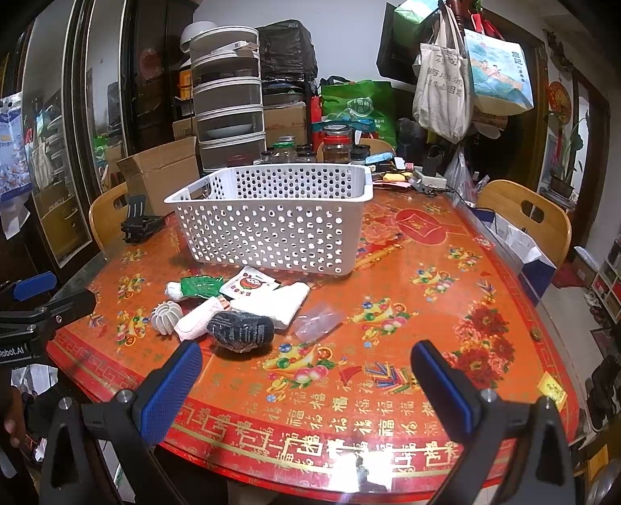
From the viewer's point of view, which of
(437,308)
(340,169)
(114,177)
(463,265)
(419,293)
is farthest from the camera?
(114,177)

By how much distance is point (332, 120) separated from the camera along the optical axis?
111.1 centimetres

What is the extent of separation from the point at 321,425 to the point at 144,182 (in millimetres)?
647

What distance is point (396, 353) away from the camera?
0.789 feet

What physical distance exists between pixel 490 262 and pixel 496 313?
0.484 feet

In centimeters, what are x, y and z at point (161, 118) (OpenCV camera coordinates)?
(-83.1, -77.6, 106.7)

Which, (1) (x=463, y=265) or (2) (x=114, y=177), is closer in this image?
(1) (x=463, y=265)

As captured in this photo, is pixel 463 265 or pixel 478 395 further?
pixel 463 265

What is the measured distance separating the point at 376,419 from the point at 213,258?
32.1cm

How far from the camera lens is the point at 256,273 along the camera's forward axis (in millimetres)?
356

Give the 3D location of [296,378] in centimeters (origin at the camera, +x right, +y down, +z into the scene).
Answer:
(-1.3, 12.4, 22.1)

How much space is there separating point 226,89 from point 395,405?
861 mm

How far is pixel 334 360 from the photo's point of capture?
0.781 ft

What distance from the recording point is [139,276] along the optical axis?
0.377m

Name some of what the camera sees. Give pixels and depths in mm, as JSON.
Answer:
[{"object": "dark knitted sock", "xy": [241, 329], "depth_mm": 226}]

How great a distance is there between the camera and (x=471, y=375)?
0.199 metres

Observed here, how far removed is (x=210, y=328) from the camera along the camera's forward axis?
0.231 meters

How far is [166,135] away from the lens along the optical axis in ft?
3.608
